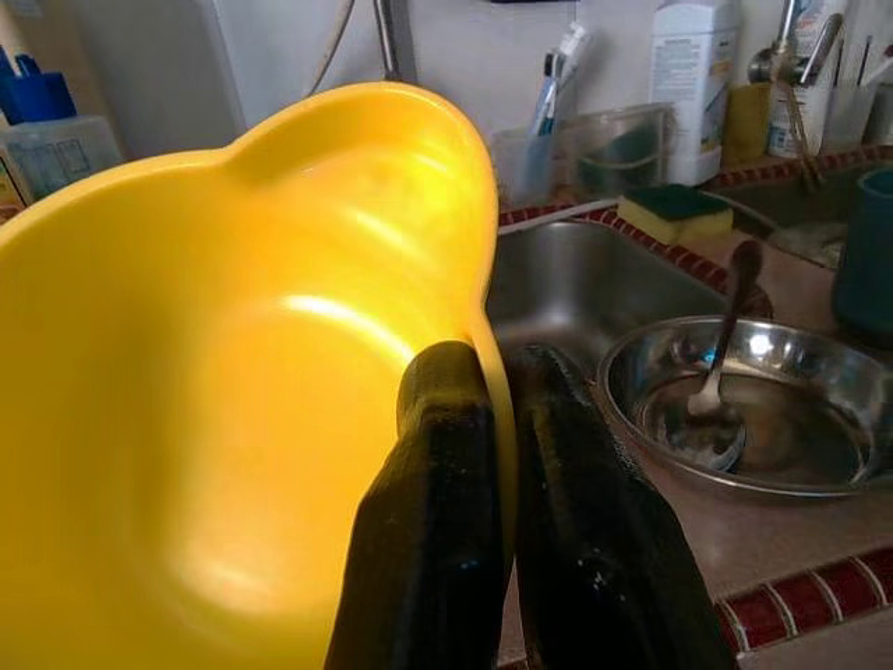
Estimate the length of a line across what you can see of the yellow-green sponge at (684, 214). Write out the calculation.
Actual size ≈ 10.5 cm
Opposite edges: (618, 214), (731, 214)
Size in pixels = 731 − 618 = 113 px
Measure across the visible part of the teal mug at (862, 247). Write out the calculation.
Actual size ≈ 9.8 cm
Opposite edges: (862, 176), (862, 338)
Size in pixels = 338 − 176 = 162 px
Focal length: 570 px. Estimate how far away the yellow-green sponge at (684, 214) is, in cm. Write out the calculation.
Distance = focal length × actual size / size in pixels = 570 × 10.5 / 113 = 53.0 cm
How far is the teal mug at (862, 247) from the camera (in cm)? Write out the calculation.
Distance = focal length × actual size / size in pixels = 570 × 9.8 / 162 = 34.5 cm
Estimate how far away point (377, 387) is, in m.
0.134
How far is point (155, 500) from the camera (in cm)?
12.6
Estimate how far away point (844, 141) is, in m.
0.724
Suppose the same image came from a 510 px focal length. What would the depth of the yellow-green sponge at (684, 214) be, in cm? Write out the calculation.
Distance = focal length × actual size / size in pixels = 510 × 10.5 / 113 = 47.4 cm
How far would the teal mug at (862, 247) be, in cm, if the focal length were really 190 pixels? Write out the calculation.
Distance = focal length × actual size / size in pixels = 190 × 9.8 / 162 = 11.5 cm
